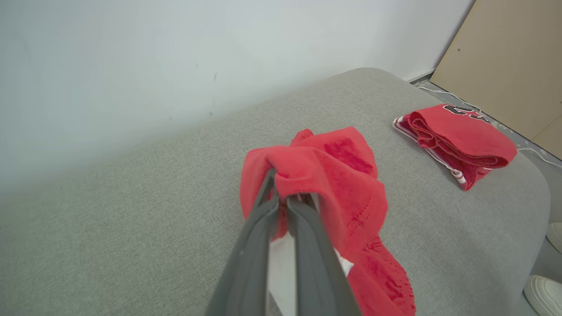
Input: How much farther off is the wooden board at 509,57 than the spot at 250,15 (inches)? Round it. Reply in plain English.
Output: Roughly 18 inches.
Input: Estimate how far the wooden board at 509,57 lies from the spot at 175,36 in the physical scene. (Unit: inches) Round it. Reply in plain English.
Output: Around 52 inches.
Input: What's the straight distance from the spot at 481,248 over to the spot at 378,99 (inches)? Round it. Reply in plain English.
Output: Around 12 inches, point to point.
